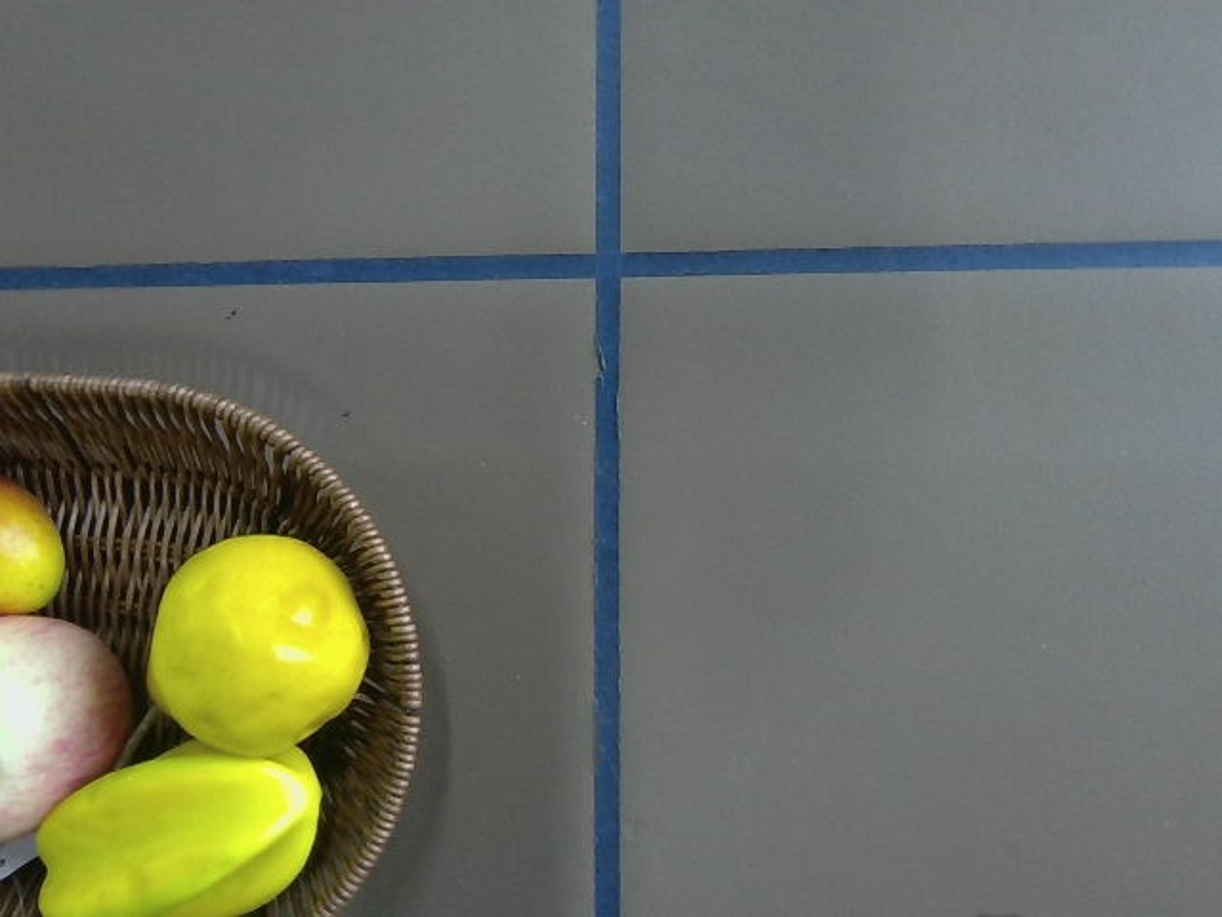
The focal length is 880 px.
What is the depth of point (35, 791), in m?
0.30
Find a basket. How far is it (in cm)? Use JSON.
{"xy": [149, 472], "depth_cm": 36.1}
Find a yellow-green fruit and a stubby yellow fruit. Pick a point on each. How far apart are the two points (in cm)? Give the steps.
Yellow-green fruit: pixel (193, 831), depth ≈ 29.9 cm
Stubby yellow fruit: pixel (260, 635), depth ≈ 29.4 cm
Offset across the image ≈ 7.3 cm
Depth offset = 29.9 - 29.4 = 0.5 cm
Distance = √(offset across the image² + depth offset²) = √(7.3² + 0.5²) = 7.3 cm
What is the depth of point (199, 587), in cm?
29.8
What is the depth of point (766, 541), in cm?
35.7
